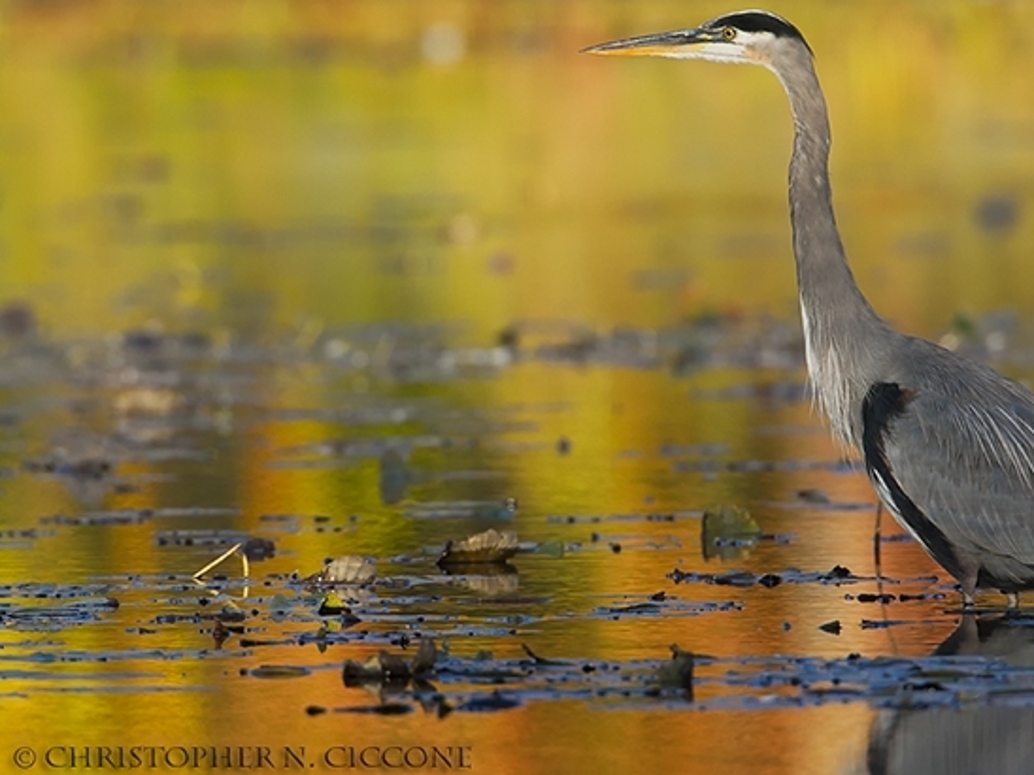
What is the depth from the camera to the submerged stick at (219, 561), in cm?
1617.2
